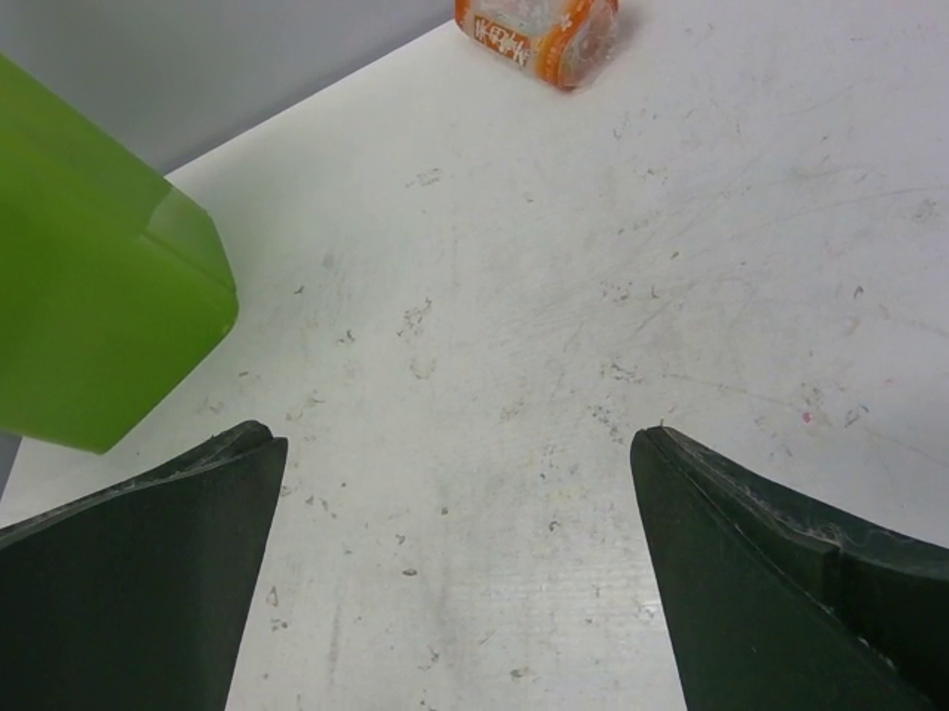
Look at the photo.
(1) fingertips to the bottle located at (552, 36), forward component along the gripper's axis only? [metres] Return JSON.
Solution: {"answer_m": 0.433}
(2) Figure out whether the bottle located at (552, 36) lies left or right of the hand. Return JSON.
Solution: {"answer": "right"}
